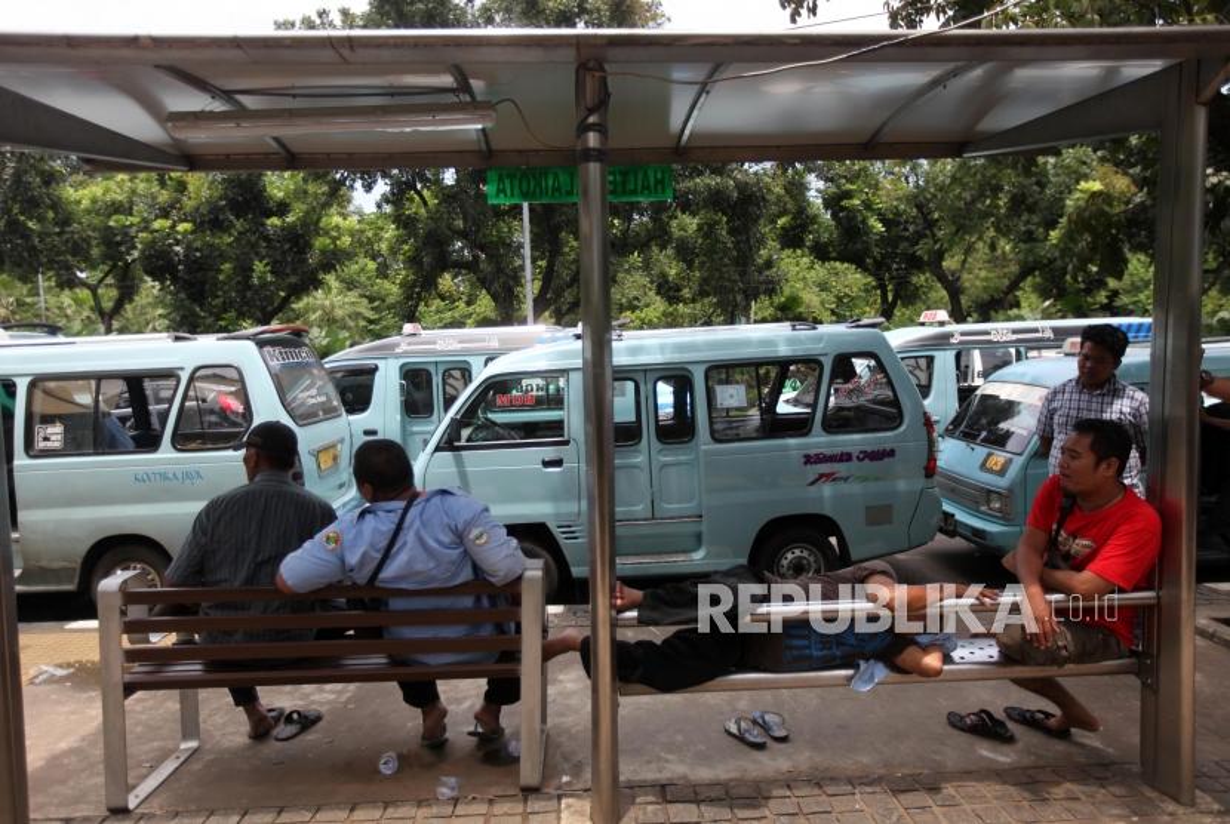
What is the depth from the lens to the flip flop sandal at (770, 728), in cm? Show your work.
Opposite edges: (758, 710), (787, 741)
Physical span across the line of sight ≈ 19.5 cm
Apparent span = √((787 - 758)² + (741 - 710)²) = 42 px
Focal length ≈ 870 px
Depth = focal length · physical span / apparent span = 870 · 19.5 / 42 = 403.9 cm
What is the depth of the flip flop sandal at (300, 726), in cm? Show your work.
Opposite edges: (272, 738), (321, 711)
Physical span across the line of sight ≈ 26.2 cm
Apparent span = √((321 - 272)² + (738 - 711)²) = 56 px
Depth = focal length · physical span / apparent span = 870 · 26.2 / 56 = 407.0 cm
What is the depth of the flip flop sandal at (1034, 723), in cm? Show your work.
Opposite edges: (1003, 709), (1071, 735)
Physical span across the line of sight ≈ 32.9 cm
Apparent span = √((1071 - 1003)² + (735 - 709)²) = 73 px
Depth = focal length · physical span / apparent span = 870 · 32.9 / 73 = 392.1 cm
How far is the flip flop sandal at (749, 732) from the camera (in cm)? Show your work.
Opposite edges: (725, 721), (768, 744)
Physical span across the line of sight ≈ 21.7 cm
Apparent span = √((768 - 725)² + (744 - 721)²) = 49 px
Depth = focal length · physical span / apparent span = 870 · 21.7 / 49 = 385.3 cm
